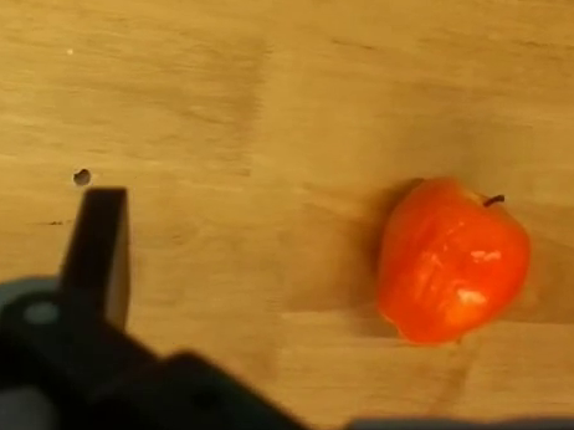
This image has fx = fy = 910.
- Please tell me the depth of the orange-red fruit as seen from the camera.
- Approximately 45.3 cm
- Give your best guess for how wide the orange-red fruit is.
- Approximately 7.7 cm
